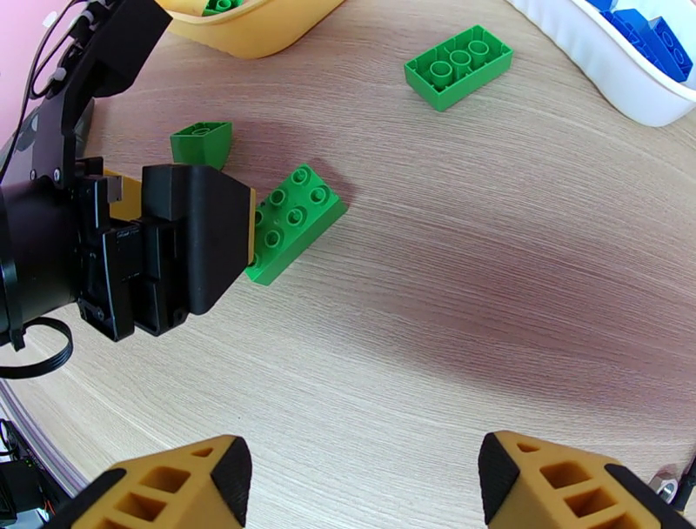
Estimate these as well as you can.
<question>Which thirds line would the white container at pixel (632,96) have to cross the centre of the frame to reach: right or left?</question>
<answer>left</answer>
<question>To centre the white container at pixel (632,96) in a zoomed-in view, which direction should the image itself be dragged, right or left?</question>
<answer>left</answer>
